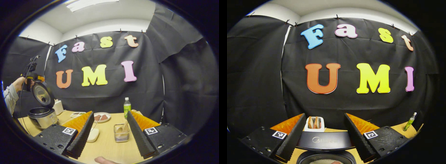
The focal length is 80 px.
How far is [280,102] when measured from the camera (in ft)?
1.99

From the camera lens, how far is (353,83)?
677 millimetres

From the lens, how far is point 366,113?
2.133 ft

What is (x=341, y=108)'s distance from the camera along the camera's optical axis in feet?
2.17

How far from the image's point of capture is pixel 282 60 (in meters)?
0.65

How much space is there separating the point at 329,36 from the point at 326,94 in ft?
2.27

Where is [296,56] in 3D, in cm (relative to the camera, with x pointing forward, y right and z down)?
(68.5, -40.8, -30.1)

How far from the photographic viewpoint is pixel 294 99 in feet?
2.18

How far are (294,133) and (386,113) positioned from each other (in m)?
0.88

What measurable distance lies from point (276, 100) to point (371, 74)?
95.8 centimetres

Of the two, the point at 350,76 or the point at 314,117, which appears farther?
the point at 350,76

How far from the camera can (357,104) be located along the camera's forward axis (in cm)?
66.2

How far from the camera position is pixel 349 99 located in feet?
2.19

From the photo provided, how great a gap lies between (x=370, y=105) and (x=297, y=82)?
735 mm

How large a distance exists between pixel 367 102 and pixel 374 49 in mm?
603

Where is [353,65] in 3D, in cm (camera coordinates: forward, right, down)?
(68.3, 16.1, -16.9)

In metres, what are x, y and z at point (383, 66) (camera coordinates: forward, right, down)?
(0.661, 0.477, -0.180)

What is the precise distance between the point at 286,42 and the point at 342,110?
3.453ft

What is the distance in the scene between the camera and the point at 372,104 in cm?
65.4

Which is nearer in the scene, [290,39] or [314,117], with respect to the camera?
[314,117]

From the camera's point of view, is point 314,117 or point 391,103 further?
point 391,103
